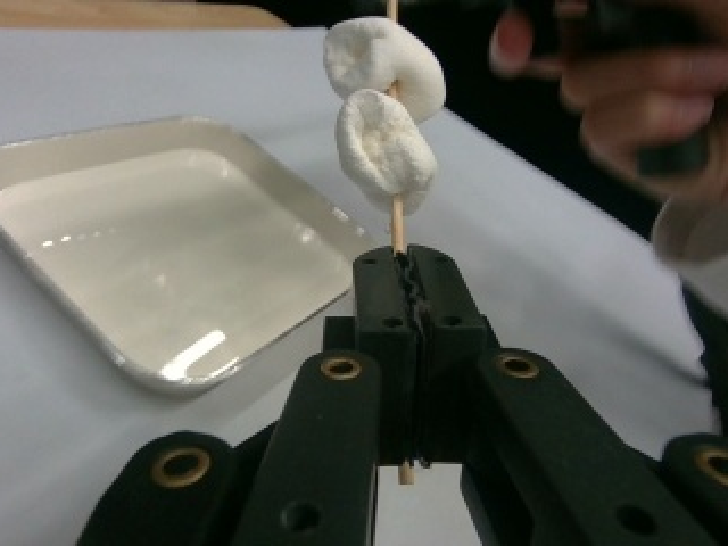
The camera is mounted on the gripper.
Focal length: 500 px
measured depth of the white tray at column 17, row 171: 22.2 centimeters
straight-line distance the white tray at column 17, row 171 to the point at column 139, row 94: 12.8 centimeters
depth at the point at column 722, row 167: 19.0 centimeters
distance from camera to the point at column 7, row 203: 21.4 centimeters
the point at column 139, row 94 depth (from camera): 32.6 centimeters
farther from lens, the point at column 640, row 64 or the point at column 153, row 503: the point at column 640, row 64
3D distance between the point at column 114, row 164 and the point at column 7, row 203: 5.9 centimeters
